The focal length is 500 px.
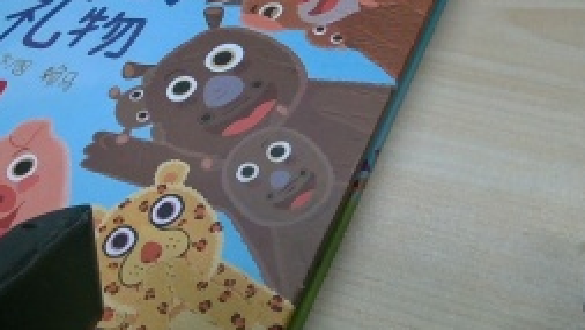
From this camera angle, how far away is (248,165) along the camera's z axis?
0.436 feet

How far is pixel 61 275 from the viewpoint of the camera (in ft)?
0.241

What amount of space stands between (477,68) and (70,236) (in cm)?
12.4

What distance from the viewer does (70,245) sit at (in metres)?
0.076

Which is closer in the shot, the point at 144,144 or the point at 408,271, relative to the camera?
the point at 408,271

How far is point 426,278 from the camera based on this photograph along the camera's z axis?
0.119 m

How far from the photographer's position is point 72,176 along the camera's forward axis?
0.142m

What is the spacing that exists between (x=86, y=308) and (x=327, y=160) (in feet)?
0.227

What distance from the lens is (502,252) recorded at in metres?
0.119

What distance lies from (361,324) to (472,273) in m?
0.029

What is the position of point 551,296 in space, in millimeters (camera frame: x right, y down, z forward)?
(58, 30, 111)

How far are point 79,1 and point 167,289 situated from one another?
12.9 centimetres

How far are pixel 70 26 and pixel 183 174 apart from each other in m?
0.088

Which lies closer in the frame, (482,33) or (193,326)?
(193,326)

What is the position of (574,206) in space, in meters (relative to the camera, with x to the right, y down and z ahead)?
(0.069, 0.010, 0.122)

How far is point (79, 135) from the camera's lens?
151mm

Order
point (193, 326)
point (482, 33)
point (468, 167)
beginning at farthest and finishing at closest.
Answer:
point (482, 33)
point (468, 167)
point (193, 326)

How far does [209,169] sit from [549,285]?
0.088 meters

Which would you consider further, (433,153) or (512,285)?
(433,153)

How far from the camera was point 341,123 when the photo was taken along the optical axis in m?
0.135

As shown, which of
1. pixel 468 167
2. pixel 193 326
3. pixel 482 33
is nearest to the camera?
pixel 193 326

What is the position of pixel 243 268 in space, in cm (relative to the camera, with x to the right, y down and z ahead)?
(-1.1, 2.4, 11.7)

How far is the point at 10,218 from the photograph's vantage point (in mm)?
134
